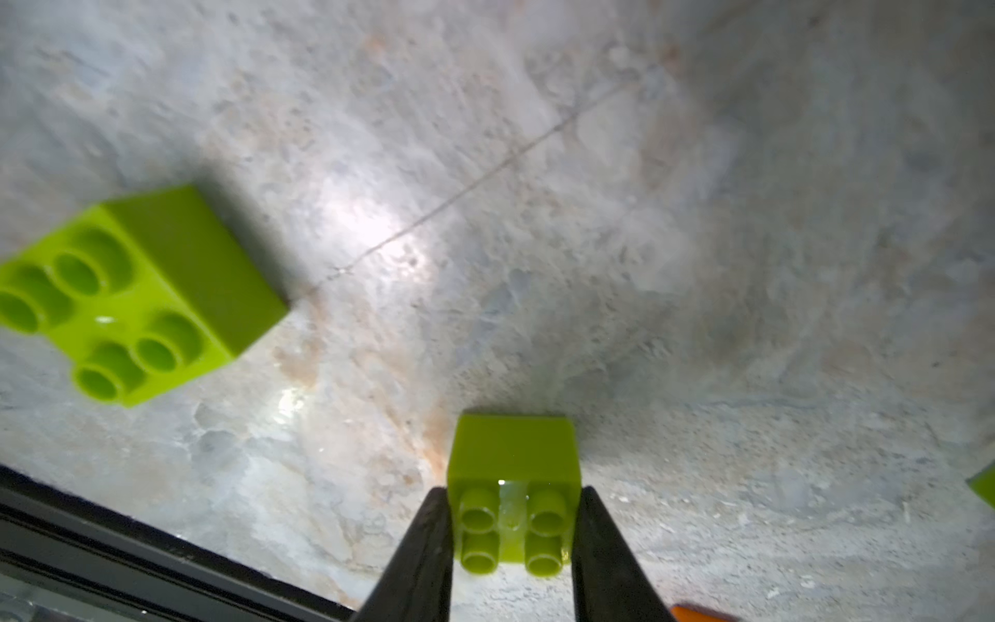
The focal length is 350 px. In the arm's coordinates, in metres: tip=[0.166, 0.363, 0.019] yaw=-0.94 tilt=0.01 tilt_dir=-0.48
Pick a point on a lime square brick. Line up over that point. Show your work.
Lime square brick: pixel (514, 451)
Where the gripper would land: (509, 506)
Gap right in the image ≈ 0.001 m
Gap up in the image ≈ 0.019 m
Image right, in the arm's axes = (cos(yaw), sin(yaw)) = (cos(-0.94), sin(-0.94)) = (0.590, -0.808)
Image up, in the arm's axes = (-sin(yaw), cos(yaw)) = (0.808, 0.590)
Move = gap right · image right + gap up · image up = 0.001 · (0.590, -0.808) + 0.019 · (0.808, 0.590) = (0.016, 0.010) m
Target = tip + move = (0.166, 0.363) + (0.016, 0.010) = (0.182, 0.373) m
Length of the move = √(0.016² + 0.010²) = 0.019 m
Lined up before moving (within 0.02 m)? 0.019 < 0.02, so yes
